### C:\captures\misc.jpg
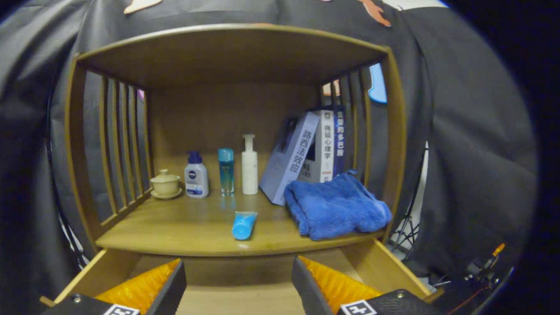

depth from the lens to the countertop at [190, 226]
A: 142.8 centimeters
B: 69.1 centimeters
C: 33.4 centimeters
C
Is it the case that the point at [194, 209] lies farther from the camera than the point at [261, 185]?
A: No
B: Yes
A
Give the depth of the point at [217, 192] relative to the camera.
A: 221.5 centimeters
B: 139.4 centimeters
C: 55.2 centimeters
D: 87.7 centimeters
C
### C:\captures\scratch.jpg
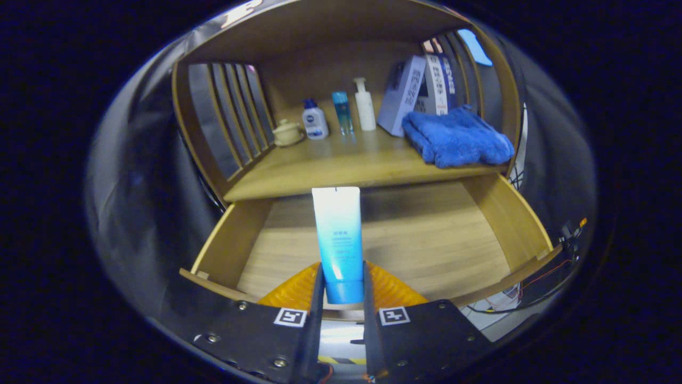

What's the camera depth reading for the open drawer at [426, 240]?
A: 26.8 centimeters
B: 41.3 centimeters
A
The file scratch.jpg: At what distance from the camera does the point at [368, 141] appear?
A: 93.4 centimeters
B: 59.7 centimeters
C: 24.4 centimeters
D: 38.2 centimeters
D
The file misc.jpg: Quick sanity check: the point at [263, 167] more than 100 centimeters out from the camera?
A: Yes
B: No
B
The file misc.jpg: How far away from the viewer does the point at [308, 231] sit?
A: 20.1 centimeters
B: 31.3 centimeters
B
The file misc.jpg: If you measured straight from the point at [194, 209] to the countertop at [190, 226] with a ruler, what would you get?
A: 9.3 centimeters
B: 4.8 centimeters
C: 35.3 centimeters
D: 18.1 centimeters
A
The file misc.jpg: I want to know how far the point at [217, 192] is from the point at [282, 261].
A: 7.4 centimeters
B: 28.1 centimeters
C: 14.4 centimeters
B
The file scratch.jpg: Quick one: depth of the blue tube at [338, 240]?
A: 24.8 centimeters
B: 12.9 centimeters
B
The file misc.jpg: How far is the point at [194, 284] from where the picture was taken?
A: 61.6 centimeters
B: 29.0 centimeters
B
